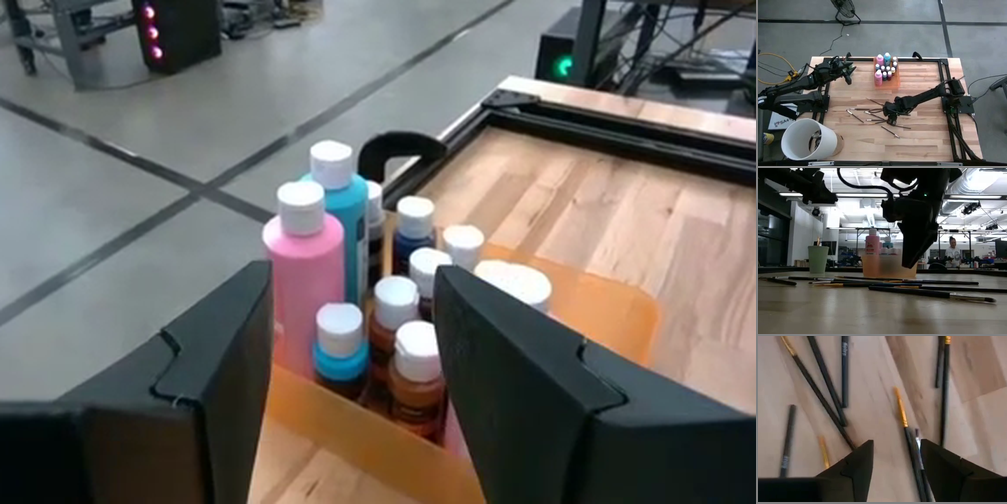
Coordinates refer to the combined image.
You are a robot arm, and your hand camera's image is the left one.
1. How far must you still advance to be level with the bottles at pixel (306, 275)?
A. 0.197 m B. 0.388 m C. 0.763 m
A
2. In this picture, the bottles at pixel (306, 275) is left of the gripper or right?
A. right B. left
B
